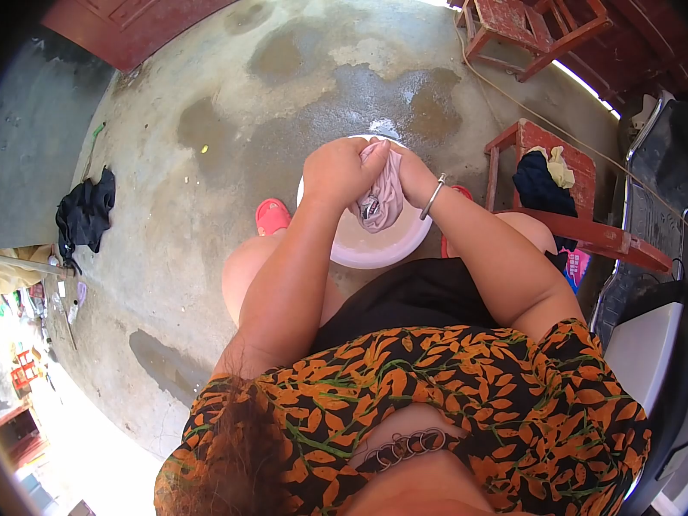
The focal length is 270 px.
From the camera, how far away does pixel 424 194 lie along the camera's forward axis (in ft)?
1.064

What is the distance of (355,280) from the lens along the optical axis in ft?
2.591

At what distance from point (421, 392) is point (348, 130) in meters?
0.778

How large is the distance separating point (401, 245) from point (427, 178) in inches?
15.92

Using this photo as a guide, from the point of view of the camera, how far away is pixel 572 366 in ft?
0.478

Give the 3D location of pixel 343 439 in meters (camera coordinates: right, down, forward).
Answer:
(-0.003, 0.135, 0.164)

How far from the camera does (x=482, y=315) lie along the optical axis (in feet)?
1.125

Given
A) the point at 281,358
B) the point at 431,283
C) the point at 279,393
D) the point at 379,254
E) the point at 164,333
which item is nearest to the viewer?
the point at 279,393

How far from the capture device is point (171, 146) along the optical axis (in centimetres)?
79.6

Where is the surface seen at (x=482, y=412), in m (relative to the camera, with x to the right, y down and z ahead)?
(0.105, 0.119, 0.157)

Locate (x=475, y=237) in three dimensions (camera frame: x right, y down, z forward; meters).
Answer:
(0.155, -0.025, 0.287)

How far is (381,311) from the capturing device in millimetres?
415

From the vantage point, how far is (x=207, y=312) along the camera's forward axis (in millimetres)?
828

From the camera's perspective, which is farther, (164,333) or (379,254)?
(164,333)

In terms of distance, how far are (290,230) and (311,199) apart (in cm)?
4.5

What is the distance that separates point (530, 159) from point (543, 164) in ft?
0.097

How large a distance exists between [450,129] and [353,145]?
63.0 centimetres

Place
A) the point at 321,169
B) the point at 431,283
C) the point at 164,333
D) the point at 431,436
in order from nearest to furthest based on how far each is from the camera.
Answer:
the point at 431,436 → the point at 321,169 → the point at 431,283 → the point at 164,333

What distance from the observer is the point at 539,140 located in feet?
1.596

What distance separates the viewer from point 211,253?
81.9 cm

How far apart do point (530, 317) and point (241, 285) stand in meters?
0.346

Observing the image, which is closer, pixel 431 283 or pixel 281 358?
pixel 281 358
